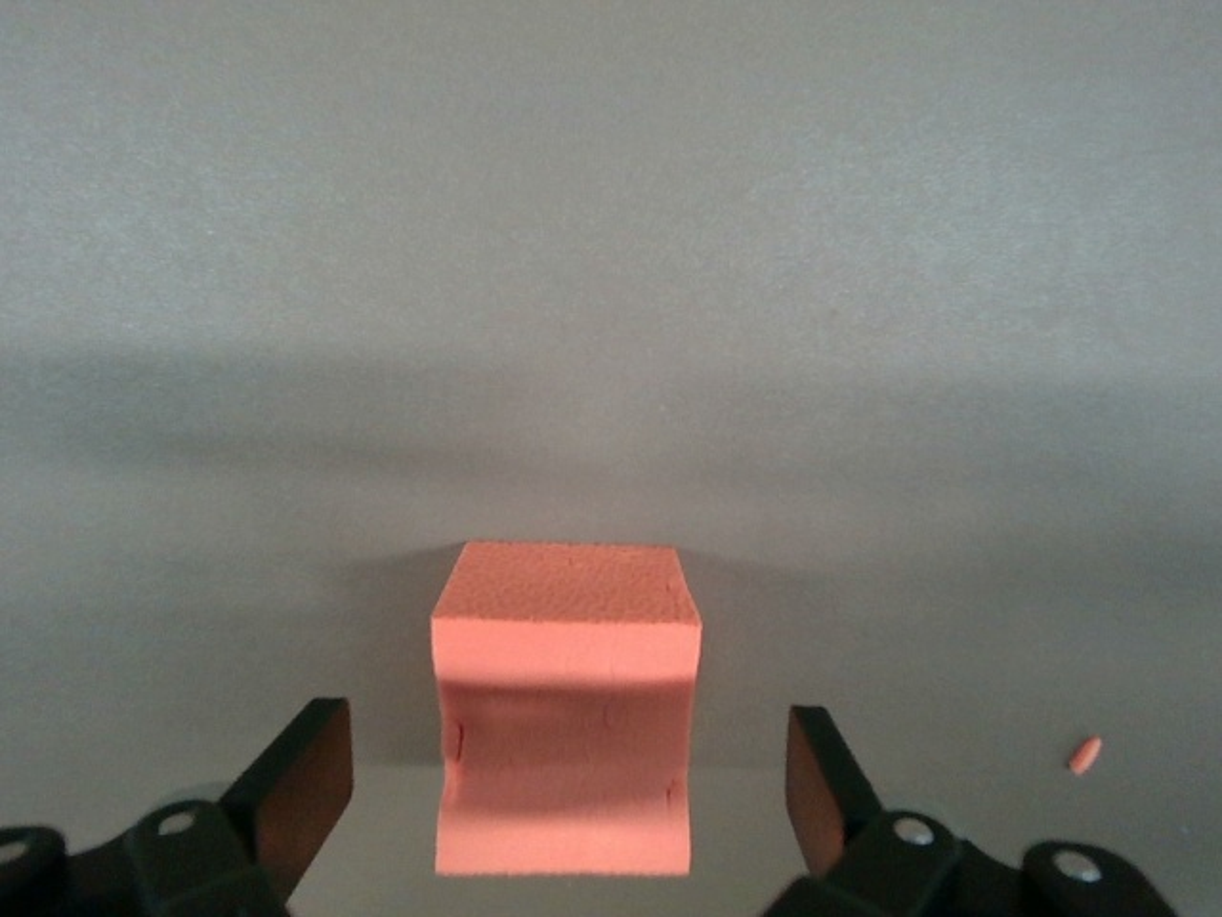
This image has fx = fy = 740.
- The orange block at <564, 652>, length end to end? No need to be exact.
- roughly 8 cm
